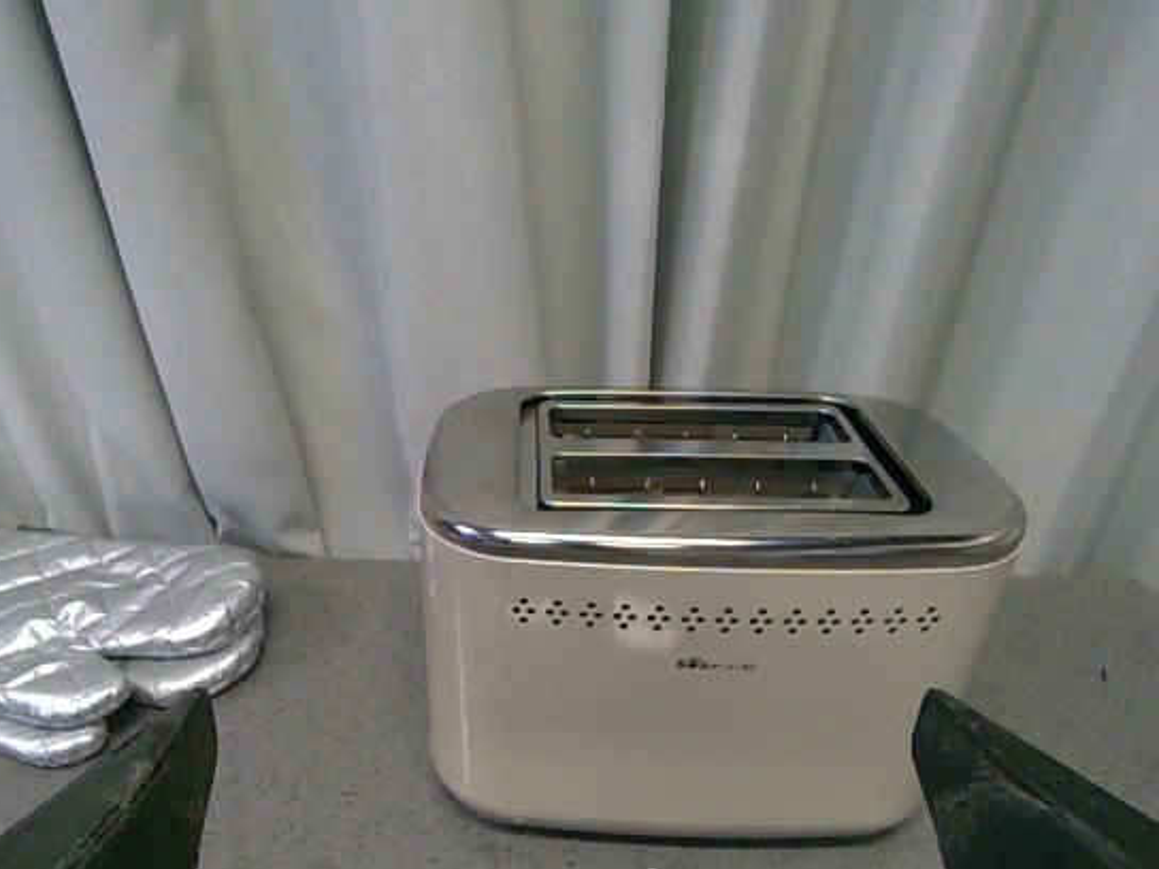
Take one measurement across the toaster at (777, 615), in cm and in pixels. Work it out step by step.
Physical size ≈ 22.8 cm
Edges: (424, 606), (988, 621)
Apparent size = √((988 - 424)² + (621 - 606)²) = 564 px
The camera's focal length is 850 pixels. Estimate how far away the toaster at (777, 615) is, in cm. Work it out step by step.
Depth = focal length × physical size / apparent size = 850 × 22.8 / 564 = 34.4 cm
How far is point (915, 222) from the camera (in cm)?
49.4
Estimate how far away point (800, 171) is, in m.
0.507
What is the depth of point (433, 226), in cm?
48.4
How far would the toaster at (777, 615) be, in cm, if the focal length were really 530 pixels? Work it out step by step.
Depth = focal length × physical size / apparent size = 530 × 22.8 / 564 = 21.4 cm
